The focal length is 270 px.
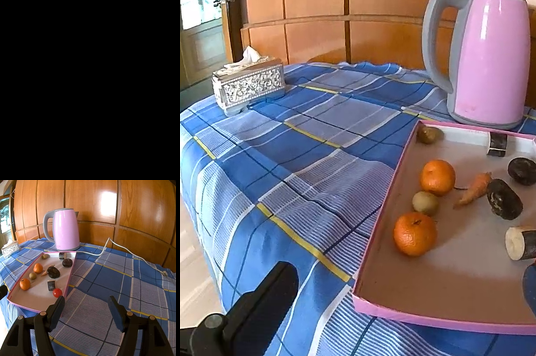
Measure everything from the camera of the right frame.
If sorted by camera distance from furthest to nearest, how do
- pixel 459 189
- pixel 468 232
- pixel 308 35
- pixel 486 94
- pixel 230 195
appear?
pixel 308 35, pixel 486 94, pixel 230 195, pixel 459 189, pixel 468 232

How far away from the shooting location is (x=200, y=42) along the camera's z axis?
3236 millimetres

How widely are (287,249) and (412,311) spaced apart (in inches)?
5.54

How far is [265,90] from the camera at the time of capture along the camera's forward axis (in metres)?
0.605

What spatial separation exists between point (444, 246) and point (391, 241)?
2.05 inches

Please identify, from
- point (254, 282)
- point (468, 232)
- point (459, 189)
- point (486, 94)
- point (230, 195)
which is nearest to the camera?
point (468, 232)

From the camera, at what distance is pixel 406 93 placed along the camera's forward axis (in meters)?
0.572

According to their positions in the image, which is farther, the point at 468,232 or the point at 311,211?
the point at 311,211

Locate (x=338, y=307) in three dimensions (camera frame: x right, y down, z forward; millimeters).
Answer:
(-21, 110, 213)

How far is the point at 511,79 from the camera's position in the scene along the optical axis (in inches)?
14.22

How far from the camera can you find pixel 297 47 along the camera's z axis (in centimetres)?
98.6

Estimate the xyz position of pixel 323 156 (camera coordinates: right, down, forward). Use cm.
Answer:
(-5.1, -3.2, 39.9)

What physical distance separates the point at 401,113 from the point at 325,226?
294 millimetres

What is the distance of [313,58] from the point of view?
94.9cm

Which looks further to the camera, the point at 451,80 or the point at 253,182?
the point at 451,80

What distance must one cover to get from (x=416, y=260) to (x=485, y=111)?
0.291 metres

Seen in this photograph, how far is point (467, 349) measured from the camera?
0.164 m

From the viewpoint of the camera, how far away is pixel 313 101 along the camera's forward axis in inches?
23.06

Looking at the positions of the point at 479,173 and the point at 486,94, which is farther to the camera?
the point at 486,94

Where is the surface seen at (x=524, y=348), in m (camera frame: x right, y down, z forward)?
(0.123, 0.135, 0.149)

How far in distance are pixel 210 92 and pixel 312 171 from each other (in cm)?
379.6

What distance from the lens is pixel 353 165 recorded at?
374 mm

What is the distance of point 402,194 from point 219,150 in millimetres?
347
